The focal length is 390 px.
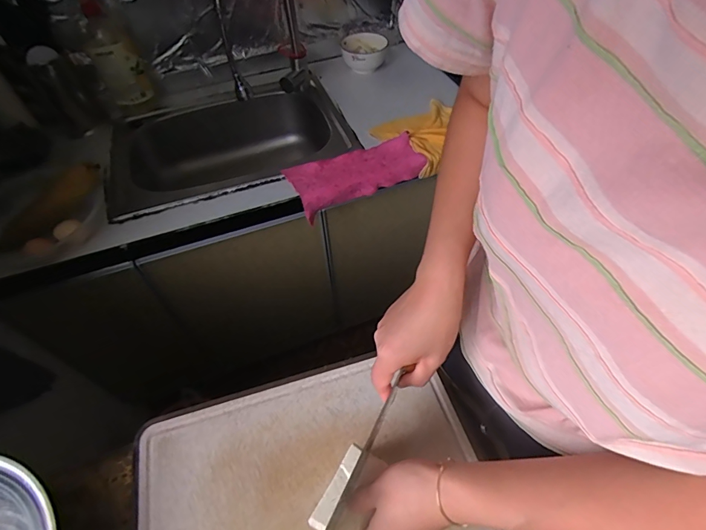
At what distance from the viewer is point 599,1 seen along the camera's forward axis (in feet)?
0.549

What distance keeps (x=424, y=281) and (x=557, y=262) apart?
0.555 ft

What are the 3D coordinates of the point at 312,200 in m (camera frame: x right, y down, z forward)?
(-0.080, -0.128, 0.782)

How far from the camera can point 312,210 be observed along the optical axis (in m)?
0.793

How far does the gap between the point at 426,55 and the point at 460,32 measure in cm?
3.0

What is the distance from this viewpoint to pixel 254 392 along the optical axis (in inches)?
20.33

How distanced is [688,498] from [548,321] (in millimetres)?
134

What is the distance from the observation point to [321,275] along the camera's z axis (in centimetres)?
110.5

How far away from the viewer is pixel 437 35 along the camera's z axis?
11.12 inches

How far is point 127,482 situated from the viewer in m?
0.473

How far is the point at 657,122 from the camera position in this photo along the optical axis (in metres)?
0.164

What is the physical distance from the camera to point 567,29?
0.605 feet

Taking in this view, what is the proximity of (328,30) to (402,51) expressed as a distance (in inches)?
8.09

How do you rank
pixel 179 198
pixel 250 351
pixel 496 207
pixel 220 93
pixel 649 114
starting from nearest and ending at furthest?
pixel 649 114 → pixel 496 207 → pixel 179 198 → pixel 220 93 → pixel 250 351

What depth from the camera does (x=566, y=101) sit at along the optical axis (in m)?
0.193

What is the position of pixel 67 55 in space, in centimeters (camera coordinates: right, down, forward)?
(-63.6, -46.5, 87.4)

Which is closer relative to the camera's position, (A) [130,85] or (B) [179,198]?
(B) [179,198]

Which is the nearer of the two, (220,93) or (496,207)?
(496,207)

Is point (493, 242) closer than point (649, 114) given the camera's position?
No

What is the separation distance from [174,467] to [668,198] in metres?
0.528

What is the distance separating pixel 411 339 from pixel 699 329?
22.3cm

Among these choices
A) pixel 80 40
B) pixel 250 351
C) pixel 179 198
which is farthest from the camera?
pixel 250 351

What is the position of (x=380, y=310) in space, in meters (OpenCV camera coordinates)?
(0.097, 0.161, 1.384)
